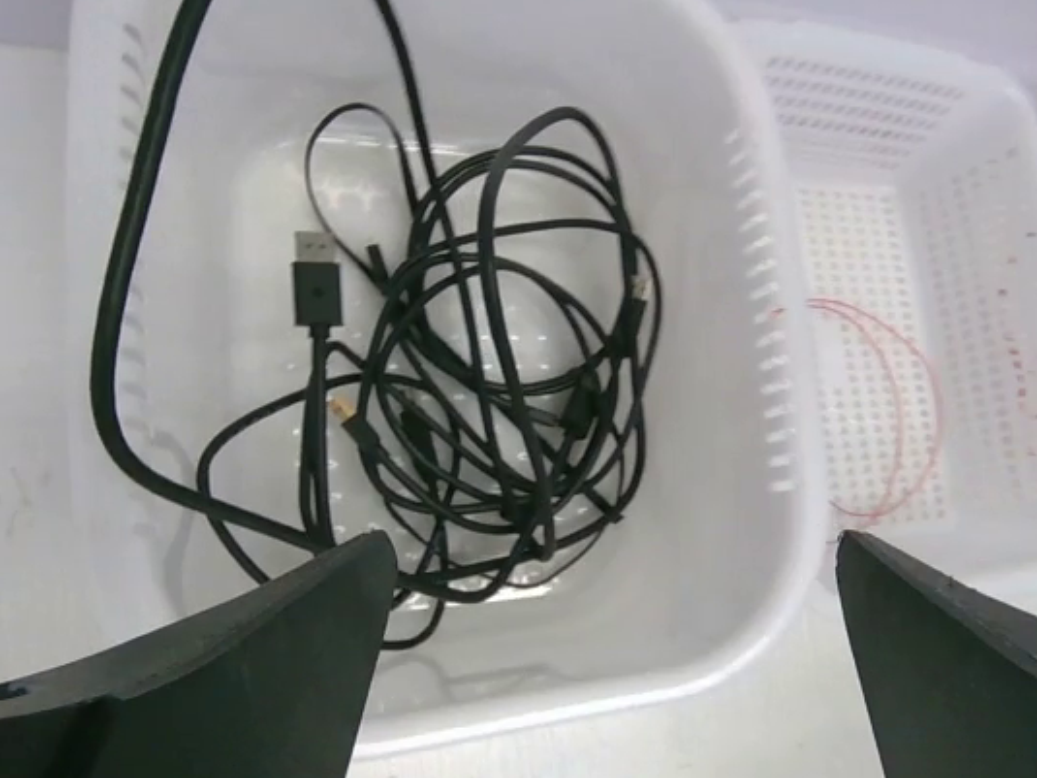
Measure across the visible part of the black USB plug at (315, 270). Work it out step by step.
True size: about 4.4 cm
Edges: (313, 231), (319, 329)
Size in the image = sqrt((319 - 313)^2 + (329 - 231)^2) = 98 px
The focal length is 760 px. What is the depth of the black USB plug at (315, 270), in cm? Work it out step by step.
Depth = focal length * true size / size in the image = 760 * 4.4 / 98 = 34.1 cm
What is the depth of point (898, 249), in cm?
59.0
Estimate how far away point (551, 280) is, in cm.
47.0
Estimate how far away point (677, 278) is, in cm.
43.6
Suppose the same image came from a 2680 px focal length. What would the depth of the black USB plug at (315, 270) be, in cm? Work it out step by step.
Depth = focal length * true size / size in the image = 2680 * 4.4 / 98 = 120.3 cm
